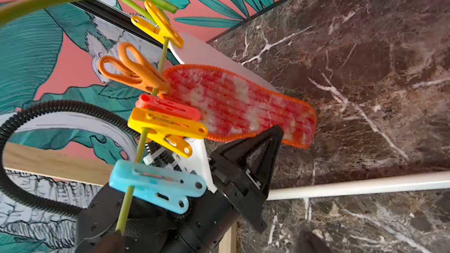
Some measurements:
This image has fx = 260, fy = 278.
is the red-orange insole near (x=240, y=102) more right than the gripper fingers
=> yes
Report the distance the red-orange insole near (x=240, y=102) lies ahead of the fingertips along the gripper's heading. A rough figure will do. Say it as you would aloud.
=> eighteen centimetres
